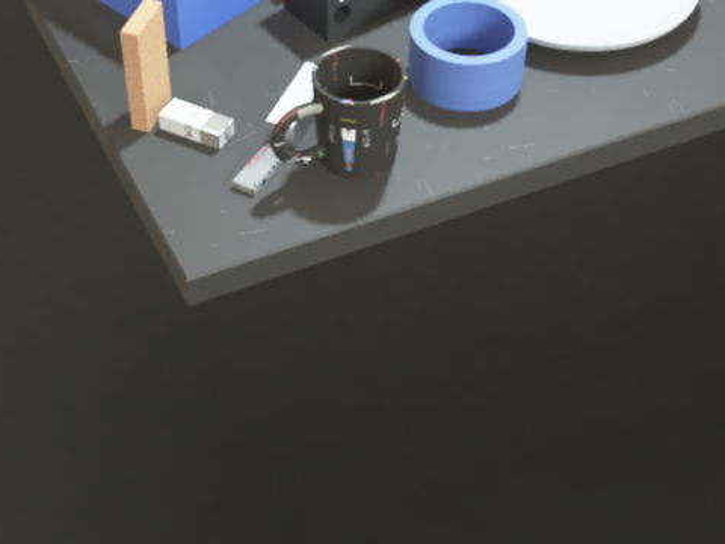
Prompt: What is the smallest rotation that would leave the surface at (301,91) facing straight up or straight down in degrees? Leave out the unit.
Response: 0

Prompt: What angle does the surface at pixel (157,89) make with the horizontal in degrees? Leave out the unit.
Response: 90

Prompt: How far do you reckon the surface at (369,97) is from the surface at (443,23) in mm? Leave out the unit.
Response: 124

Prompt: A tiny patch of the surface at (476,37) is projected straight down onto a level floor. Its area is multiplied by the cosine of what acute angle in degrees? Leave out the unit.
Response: 90

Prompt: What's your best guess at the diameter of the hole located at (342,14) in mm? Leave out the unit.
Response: 18

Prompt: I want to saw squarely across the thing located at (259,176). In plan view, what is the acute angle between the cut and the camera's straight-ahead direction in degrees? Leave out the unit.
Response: 62

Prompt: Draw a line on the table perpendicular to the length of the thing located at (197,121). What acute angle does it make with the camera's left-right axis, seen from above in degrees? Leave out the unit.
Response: 64

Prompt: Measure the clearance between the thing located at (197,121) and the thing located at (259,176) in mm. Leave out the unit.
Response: 32

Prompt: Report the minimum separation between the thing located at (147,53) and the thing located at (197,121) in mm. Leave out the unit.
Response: 7

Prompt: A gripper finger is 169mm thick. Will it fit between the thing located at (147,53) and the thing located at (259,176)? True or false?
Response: False.

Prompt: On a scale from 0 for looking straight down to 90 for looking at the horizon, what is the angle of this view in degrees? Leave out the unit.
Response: 44

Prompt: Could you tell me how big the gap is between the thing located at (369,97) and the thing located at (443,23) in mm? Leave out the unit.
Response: 54

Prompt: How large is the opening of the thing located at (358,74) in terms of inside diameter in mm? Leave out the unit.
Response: 66

